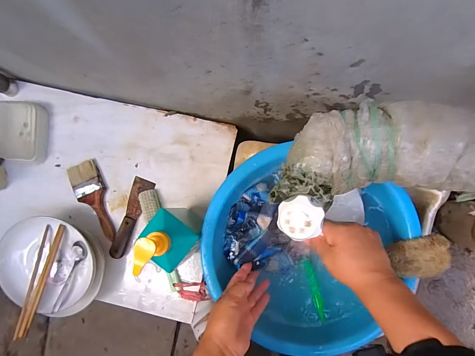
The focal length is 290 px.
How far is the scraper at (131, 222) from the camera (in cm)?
63.7
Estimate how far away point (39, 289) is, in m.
0.562
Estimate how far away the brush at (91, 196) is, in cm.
64.4
